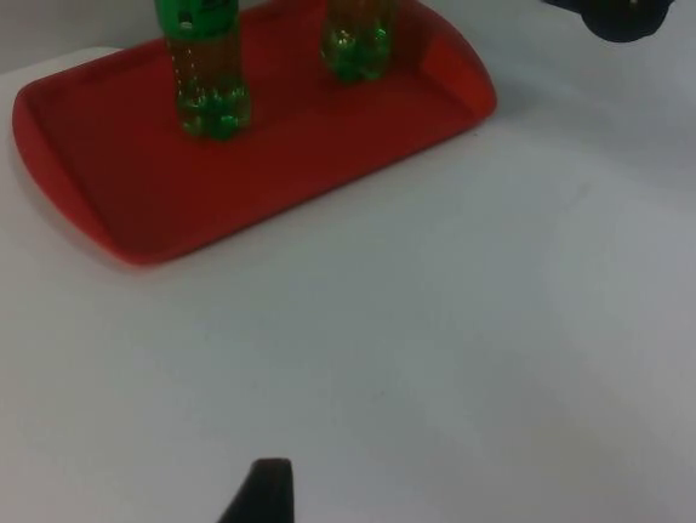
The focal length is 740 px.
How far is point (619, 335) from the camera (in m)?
0.485
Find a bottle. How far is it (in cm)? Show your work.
Location: (201, 30)
Edges: (175, 71), (240, 63)
Span in pixels = √((240 - 175)² + (71 - 63)²) = 65 px
Actual span ≈ 5.0 cm
Distance from the camera = focal length × actual span / span in pixels = 740 × 5.0 / 65 = 56.9 cm
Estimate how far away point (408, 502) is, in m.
0.412
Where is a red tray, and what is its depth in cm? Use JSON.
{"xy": [155, 193], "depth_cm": 57.2}
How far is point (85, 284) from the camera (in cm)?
51.9
